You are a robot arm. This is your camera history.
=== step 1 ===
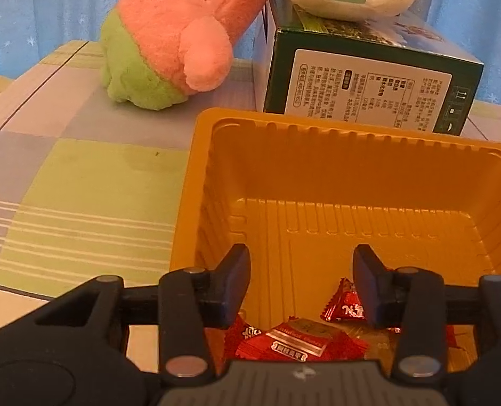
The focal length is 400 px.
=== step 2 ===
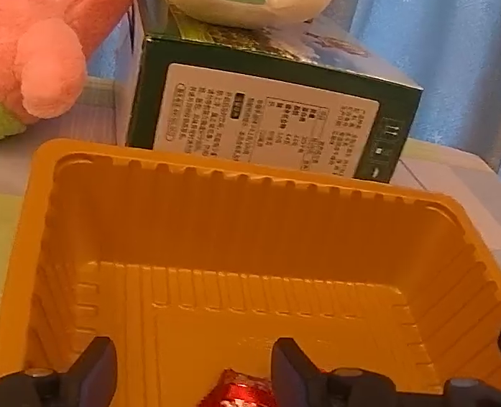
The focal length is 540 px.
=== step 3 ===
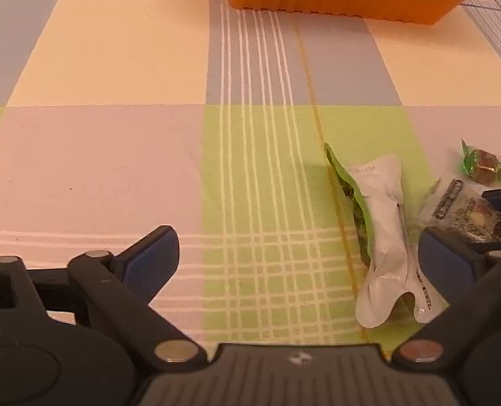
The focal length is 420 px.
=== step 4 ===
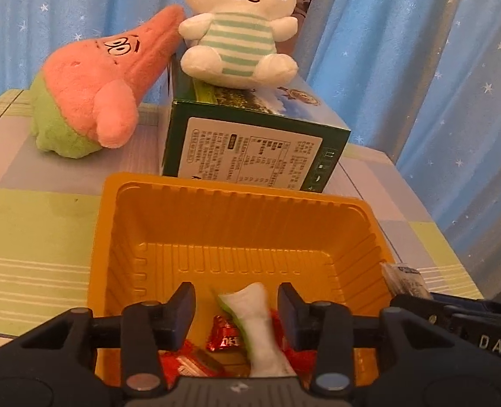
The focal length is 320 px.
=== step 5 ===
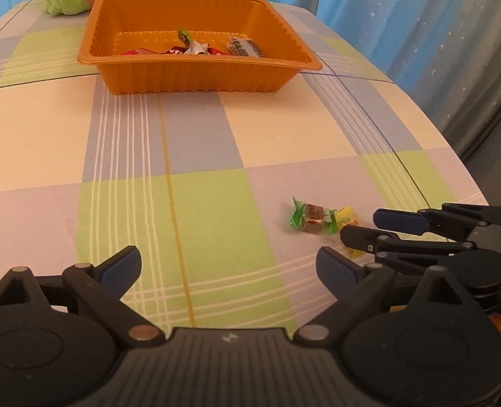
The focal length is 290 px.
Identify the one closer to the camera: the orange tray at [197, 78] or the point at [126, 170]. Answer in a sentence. It's the point at [126, 170].
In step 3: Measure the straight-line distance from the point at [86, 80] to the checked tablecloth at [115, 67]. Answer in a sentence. That's roughly 1.0 in.
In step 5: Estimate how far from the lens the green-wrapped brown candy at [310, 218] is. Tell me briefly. Close to 9.5 in.
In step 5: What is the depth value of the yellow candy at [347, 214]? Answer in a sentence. It's 10.2 in away.
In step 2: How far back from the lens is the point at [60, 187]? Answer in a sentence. It's 10.7 in away.
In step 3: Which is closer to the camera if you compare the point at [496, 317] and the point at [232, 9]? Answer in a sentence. The point at [496, 317] is closest.
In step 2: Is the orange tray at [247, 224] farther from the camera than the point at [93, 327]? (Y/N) Y
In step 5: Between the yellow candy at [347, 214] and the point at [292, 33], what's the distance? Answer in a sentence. I'd say 10.2 in.
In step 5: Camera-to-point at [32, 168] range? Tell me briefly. Depth: 8.2 in.
